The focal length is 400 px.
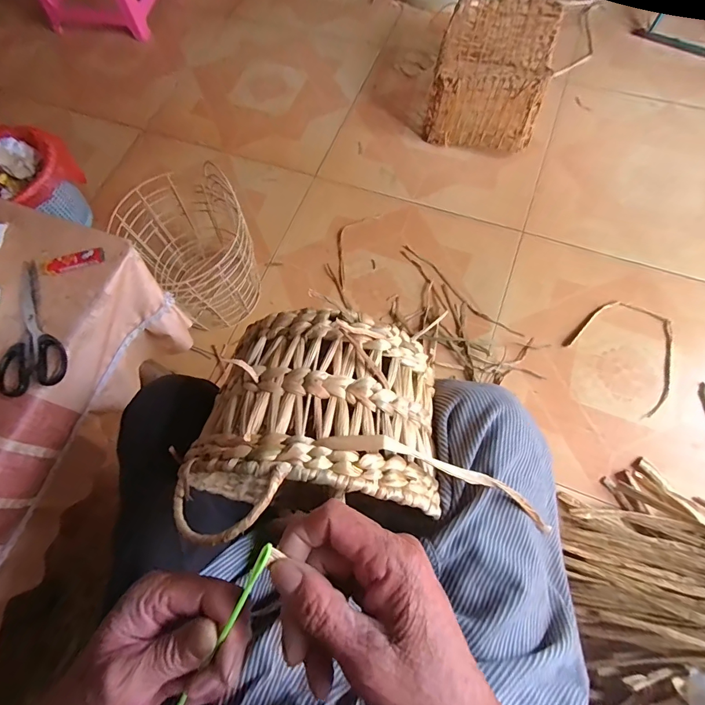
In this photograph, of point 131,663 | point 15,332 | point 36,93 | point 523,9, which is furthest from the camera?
point 36,93

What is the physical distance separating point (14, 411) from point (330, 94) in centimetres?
121.1

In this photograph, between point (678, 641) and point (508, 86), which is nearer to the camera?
point (678, 641)

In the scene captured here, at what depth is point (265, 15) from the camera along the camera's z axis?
1.391 metres

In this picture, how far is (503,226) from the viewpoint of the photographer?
3.456 ft

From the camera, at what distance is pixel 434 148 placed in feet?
3.772

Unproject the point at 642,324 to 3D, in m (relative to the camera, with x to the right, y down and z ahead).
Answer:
(0.674, -0.066, 0.965)

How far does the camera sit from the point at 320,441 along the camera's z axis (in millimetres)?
319

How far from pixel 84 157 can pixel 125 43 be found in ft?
1.413

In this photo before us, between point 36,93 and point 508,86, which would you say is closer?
point 508,86

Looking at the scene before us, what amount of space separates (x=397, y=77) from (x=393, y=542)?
4.644 ft

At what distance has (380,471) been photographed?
32.2 cm

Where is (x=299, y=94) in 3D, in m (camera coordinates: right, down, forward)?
(-0.169, -0.813, 1.245)

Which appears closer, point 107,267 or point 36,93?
point 107,267

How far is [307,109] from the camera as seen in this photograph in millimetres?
1226

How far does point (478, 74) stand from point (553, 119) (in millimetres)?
347

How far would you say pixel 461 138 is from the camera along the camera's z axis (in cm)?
112.3

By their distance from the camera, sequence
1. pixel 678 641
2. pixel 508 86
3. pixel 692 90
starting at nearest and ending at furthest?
pixel 678 641 < pixel 508 86 < pixel 692 90

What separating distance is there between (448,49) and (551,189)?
1.475 ft

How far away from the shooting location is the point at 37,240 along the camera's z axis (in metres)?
0.564

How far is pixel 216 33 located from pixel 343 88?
538mm

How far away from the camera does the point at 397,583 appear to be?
205mm

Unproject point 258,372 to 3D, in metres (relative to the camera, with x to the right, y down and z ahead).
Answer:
(-0.087, 0.018, 0.365)
